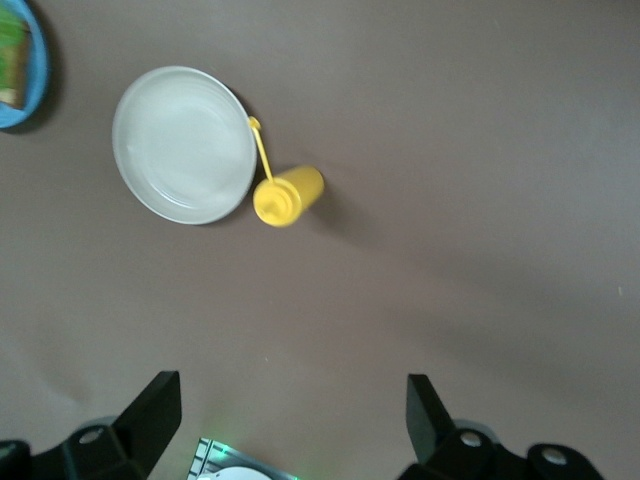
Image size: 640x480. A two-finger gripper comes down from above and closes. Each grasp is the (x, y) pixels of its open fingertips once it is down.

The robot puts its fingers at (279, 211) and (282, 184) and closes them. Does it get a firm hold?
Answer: No

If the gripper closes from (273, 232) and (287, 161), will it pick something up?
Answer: Yes

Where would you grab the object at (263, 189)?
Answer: [[263, 167], [301, 227]]

